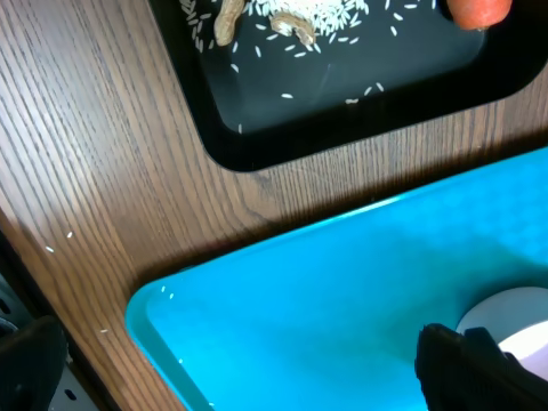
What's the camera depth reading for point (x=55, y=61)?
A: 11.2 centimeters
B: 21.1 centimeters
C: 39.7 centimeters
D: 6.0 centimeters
B

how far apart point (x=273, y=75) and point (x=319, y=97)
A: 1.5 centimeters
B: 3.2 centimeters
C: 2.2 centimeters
B

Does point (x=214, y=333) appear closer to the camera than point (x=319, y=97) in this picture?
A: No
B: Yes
A

